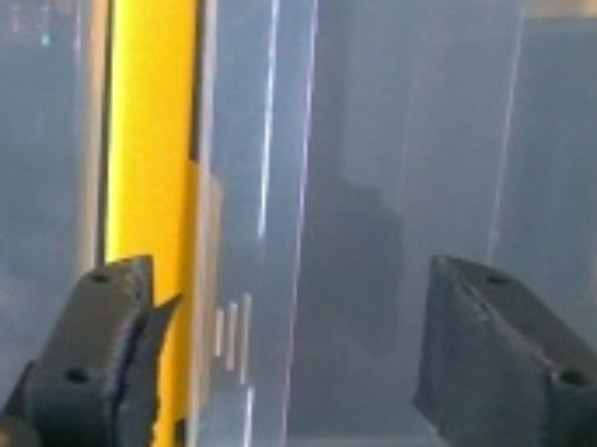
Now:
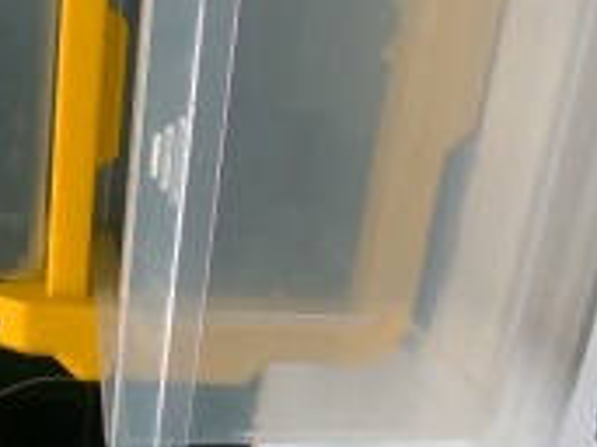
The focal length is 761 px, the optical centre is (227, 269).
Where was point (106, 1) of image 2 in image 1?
[188, 147]
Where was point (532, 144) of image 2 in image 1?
out of view
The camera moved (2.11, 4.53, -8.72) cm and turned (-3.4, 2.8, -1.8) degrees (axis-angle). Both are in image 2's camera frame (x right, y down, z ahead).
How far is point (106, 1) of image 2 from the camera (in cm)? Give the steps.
Match in image 1: (188, 147)
Lens distortion: small
Corrected for the turn = (188, 147) rotated by (3.4, -2.8, 1.8) degrees = (155, 98)
Shift in y = 98 - 1 = 97 px
Pixels from centre = 98 - 269 = -171 px
Depth = (focal length * move down - pixels from centre * move ahead) / shift = (761 * 4.53 - (-171) * (-8.72)) / 97 = (3447.33 - 1491.12) / 97 = 1956.21 / 97 = 20.2 cm
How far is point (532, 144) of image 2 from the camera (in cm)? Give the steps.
Match in image 1: out of view, so can't triangulate
Depth by eye: about 19.6 cm
